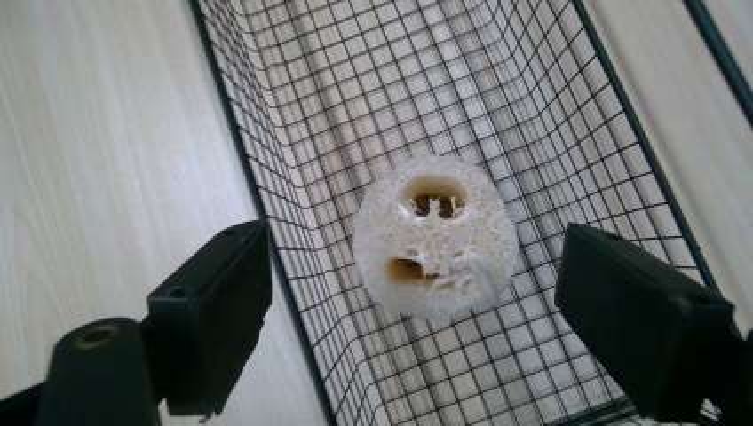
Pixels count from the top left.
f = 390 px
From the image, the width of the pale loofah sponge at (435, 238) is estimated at 5.8 centimeters.
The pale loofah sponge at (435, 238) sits 14.1 centimeters from the camera.
